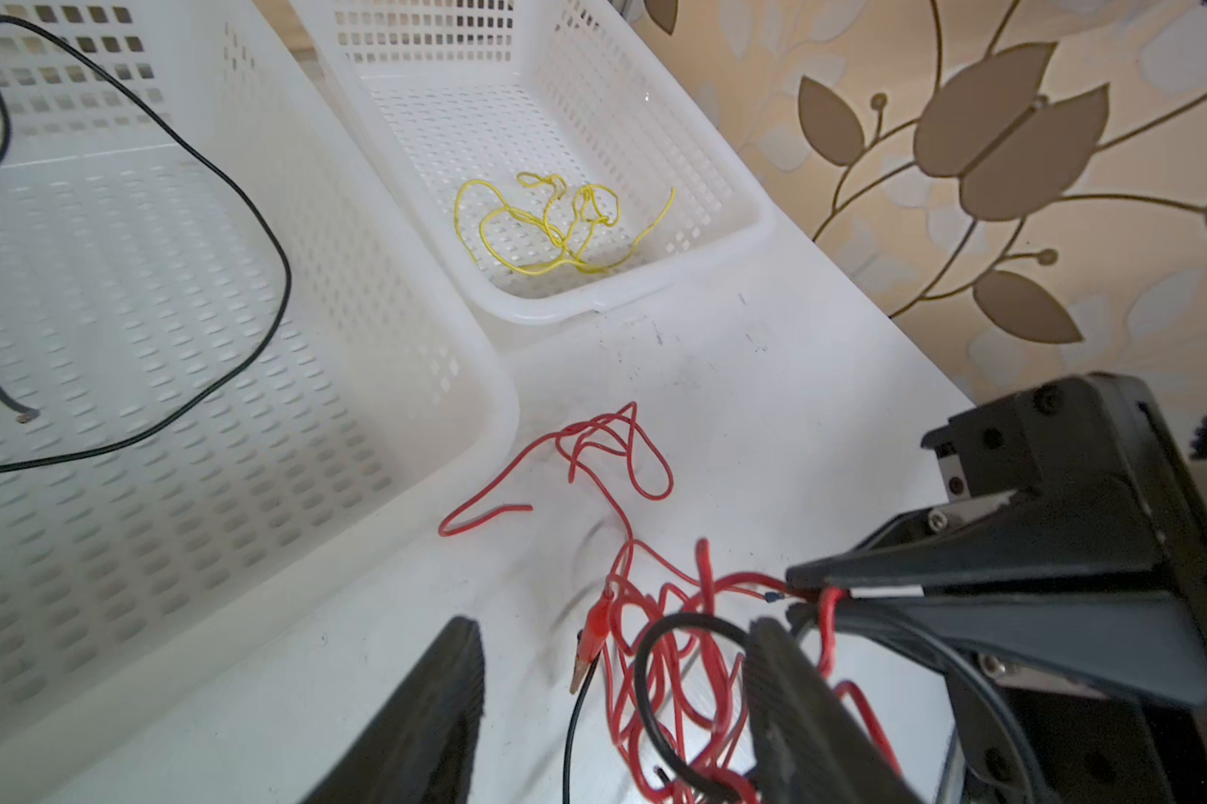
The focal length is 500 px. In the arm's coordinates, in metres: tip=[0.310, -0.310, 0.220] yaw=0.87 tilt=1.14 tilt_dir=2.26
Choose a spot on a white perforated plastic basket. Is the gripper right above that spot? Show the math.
White perforated plastic basket: at (102, 576)
Where the gripper would land: (462, 721)
Gap right in the picture: about -0.163 m
Gap up in the picture: about 0.048 m
Picture right, in the arm's axes = (cos(yaw), sin(yaw)) = (cos(0.87), sin(0.87)) = (0.645, 0.764)
Picture up, in the arm's axes = (-sin(yaw), cos(yaw)) = (-0.764, 0.645)
Move = gap right * picture right + gap up * picture up = -0.163 * (0.645, 0.764) + 0.048 * (-0.764, 0.645) = (-0.142, -0.094) m
New position = tip + move = (0.310, -0.310) + (-0.142, -0.094) = (0.168, -0.404) m
Distance to move = sqrt((-0.142)^2 + (-0.094)^2) = 0.170 m
Lined up (within 0.02 m)? 0.170 >= 0.02, so no
